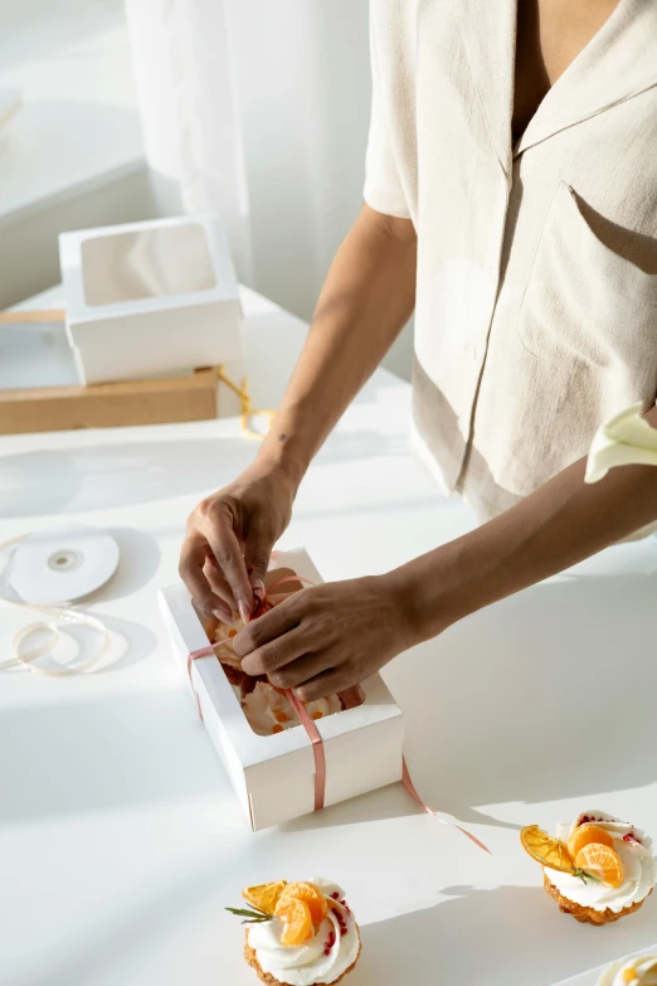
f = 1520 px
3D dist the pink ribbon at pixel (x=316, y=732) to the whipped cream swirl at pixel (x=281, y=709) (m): 0.06
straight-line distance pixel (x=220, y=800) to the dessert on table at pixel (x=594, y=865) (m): 0.31
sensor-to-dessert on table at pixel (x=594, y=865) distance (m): 1.10
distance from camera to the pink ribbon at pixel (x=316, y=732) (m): 1.17
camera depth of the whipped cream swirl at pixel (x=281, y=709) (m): 1.22
